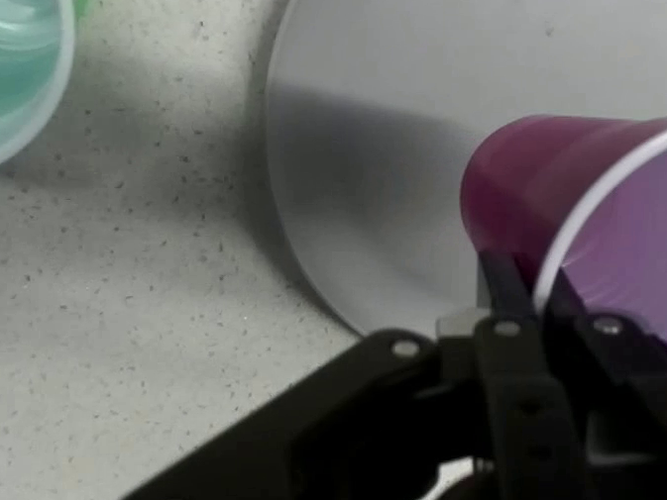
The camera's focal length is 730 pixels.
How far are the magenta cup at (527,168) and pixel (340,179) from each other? Roughly 138 mm.
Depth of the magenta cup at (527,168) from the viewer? Roughly 197 mm.
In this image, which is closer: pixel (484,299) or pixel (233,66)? Pixel (484,299).
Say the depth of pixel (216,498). Roughly 91 mm.
